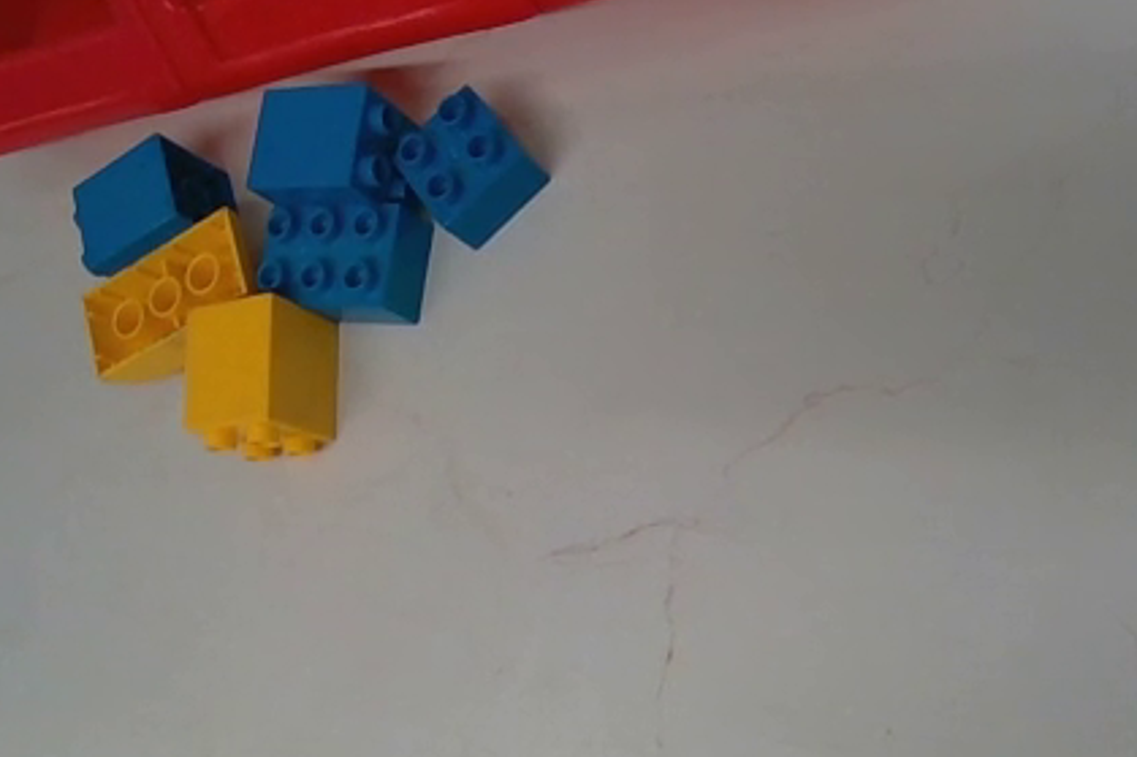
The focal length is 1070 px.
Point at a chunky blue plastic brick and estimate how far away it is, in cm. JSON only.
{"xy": [465, 164], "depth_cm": 30.4}
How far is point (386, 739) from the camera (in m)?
0.309
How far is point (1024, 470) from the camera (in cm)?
25.5
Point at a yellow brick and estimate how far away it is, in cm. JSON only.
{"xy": [139, 313], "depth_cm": 34.0}
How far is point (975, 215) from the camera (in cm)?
26.9
